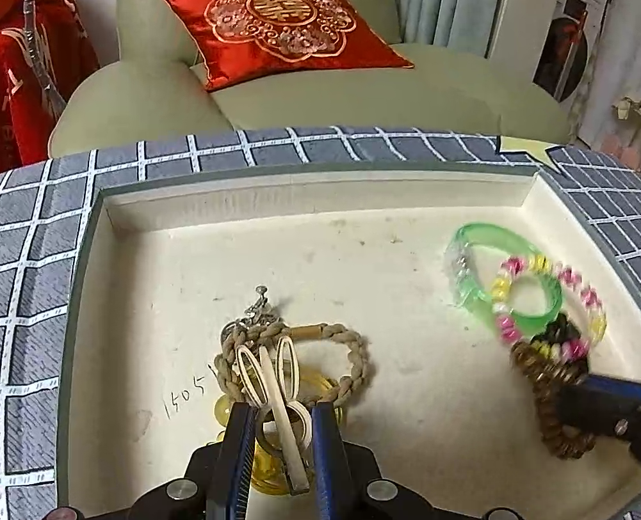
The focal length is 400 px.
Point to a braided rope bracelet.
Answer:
(344,350)

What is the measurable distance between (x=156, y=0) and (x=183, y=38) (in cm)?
13.7

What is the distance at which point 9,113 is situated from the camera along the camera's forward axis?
0.49 metres

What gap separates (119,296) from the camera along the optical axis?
0.17m

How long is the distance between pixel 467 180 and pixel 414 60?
700 mm

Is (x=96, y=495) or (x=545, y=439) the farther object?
(x=545, y=439)

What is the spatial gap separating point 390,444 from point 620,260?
10.60 inches

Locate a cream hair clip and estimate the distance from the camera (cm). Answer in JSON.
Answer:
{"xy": [274, 388], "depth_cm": 12.9}

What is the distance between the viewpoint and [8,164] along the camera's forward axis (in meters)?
0.53

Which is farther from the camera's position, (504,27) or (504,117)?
(504,27)

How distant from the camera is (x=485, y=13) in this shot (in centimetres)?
91.0

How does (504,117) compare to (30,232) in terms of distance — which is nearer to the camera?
(30,232)

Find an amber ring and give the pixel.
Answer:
[274,471]

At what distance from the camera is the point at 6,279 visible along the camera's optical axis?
0.575 feet

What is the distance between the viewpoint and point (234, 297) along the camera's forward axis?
184mm

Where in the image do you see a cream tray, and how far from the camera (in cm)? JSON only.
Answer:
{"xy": [344, 196], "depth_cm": 23.2}

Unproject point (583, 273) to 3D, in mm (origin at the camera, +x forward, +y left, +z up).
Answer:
(225, -178, -3)

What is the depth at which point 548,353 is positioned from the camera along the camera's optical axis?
15.7 cm

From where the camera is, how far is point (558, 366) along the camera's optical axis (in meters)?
0.15

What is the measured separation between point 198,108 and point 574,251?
0.50 m

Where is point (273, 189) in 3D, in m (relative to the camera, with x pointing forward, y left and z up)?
(0.216, 0.025, 0.039)
